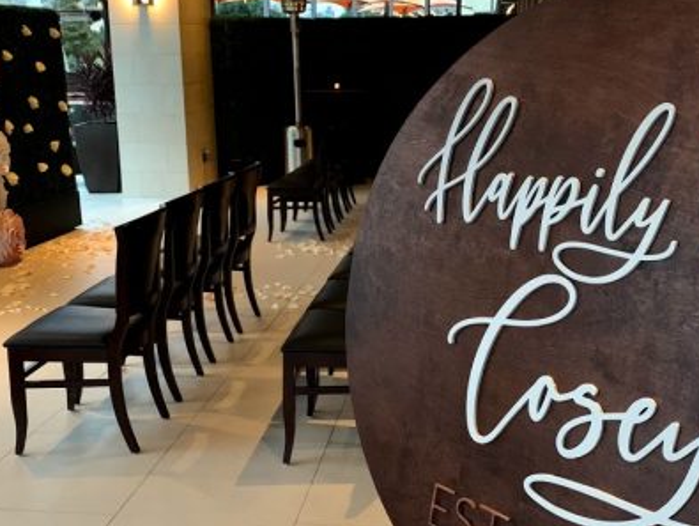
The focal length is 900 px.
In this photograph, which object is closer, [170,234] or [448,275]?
[448,275]

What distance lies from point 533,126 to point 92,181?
9.72 meters

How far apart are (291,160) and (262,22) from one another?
7.07ft

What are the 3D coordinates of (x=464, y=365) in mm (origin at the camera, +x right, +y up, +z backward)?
(138, -123, -1073)

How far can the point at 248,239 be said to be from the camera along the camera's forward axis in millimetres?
5244

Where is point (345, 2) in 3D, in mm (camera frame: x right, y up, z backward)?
(-46, 3572, -12462)

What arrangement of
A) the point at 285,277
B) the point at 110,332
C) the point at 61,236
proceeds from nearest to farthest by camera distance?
the point at 110,332
the point at 285,277
the point at 61,236

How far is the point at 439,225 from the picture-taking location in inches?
43.0

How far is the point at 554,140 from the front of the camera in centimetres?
101

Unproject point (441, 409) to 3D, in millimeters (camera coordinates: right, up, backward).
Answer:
(113, -180, -1102)

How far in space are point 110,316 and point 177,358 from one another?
106cm

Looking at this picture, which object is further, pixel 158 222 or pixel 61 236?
pixel 61 236

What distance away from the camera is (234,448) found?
3.53 m

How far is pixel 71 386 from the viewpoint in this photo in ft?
11.9

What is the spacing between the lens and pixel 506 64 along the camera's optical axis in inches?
42.1

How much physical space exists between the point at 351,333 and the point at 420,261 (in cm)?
15

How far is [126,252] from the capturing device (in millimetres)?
3356

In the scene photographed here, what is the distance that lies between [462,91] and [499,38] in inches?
3.0

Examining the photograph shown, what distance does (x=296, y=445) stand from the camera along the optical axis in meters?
3.57

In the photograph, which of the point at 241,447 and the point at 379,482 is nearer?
the point at 379,482

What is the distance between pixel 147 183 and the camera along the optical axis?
374 inches

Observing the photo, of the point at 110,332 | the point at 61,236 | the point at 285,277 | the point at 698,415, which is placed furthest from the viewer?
the point at 61,236

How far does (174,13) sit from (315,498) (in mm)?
7045
